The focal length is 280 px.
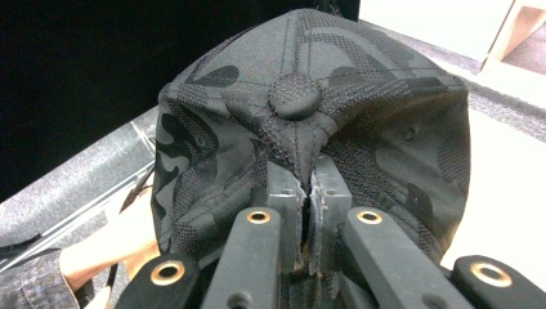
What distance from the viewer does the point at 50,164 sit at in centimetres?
129.2

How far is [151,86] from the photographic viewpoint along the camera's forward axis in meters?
1.386

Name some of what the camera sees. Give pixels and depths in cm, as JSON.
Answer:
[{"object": "cap", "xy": [309, 121], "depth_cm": 9.8}]

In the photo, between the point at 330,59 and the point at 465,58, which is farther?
the point at 465,58

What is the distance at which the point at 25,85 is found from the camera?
1051 millimetres

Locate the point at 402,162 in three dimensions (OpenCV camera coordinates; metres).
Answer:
(0.058, 0.004, 0.125)

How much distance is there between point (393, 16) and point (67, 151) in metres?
1.802

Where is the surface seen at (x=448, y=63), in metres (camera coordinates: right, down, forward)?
(0.892, -0.459, 1.407)

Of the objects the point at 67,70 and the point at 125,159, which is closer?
the point at 67,70

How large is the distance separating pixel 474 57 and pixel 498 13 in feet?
0.686

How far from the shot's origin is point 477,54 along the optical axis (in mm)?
1297

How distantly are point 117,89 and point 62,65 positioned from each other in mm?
233

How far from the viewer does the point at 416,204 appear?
0.402ft

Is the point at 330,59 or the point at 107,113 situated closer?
the point at 330,59

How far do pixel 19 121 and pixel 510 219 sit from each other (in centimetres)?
153.2

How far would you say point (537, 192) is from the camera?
38.1 cm

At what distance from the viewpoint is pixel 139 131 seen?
1.568 m

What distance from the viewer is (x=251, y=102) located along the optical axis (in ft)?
0.350
